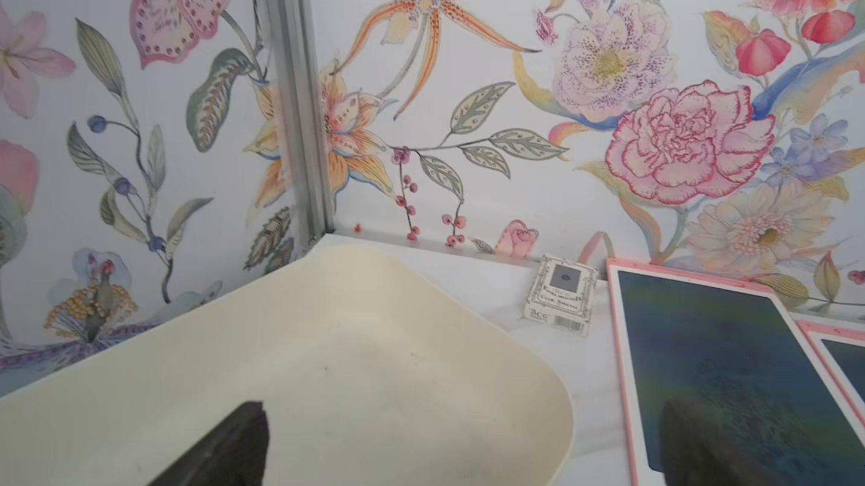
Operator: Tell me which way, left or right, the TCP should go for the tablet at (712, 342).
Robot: Right
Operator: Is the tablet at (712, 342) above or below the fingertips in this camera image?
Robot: Above
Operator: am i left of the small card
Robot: Yep
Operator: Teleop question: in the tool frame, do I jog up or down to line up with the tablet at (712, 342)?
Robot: Down
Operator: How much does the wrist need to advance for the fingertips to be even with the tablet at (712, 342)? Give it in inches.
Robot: About 9.0 inches
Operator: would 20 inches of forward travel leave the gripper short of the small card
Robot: Nope
